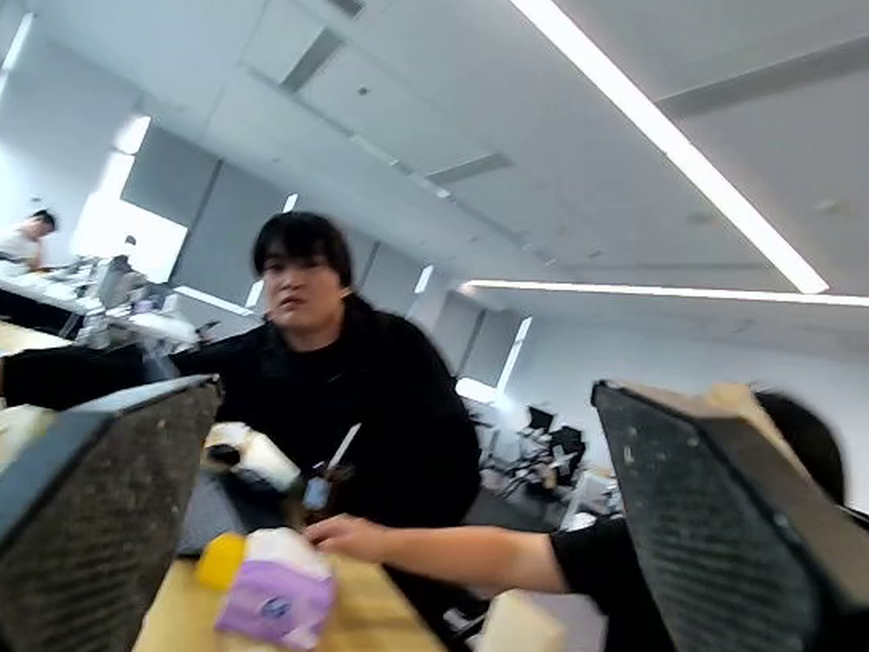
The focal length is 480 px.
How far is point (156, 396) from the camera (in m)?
0.07
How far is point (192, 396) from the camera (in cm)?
8.4
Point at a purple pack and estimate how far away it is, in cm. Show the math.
Position in the image: (280, 596)
Edge pixels: (238, 573), (330, 608)
Span in the image = sqrt((330 - 238)^2 + (608 - 573)^2) = 98 px
Real span ≈ 11.9 cm
Distance = focal length * real span / span in the image = 480 * 11.9 / 98 = 58.3 cm
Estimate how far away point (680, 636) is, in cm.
6.8
